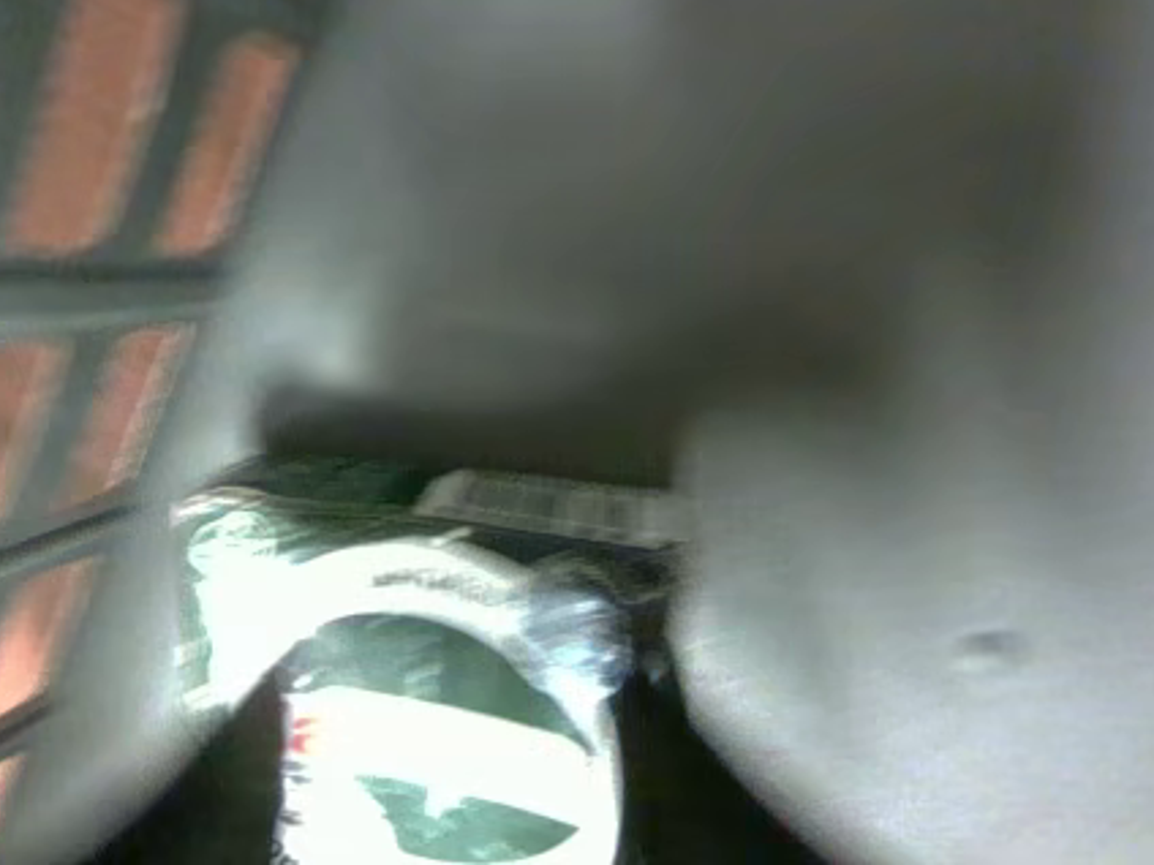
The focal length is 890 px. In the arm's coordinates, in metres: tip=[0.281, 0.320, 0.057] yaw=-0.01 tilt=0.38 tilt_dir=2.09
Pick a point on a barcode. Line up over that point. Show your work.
Barcode: pixel (594, 512)
Going straight down, the gripper lands at: (444, 678)
Offset right in the image: about 0.016 m
Offset up in the image: about 0.014 m
Image right, in the arm's axes = (cos(yaw), sin(yaw)) = (cos(-0.01), sin(-0.01)) = (1.000, -0.010)
Image up, in the arm's axes = (-sin(yaw), cos(yaw)) = (0.010, 1.000)
Move = offset right * image right + offset up * image up = 0.016 * (1.000, -0.010) + 0.014 * (0.010, 1.000) = (0.016, 0.014) m
Goal = tip + move = (0.281, 0.320) + (0.016, 0.014) = (0.297, 0.334) m
Distance to move = sqrt(0.016^2 + 0.014^2) = 0.021 m
Already lined up (within 0.02 m)? 0.021 >= 0.02, so no
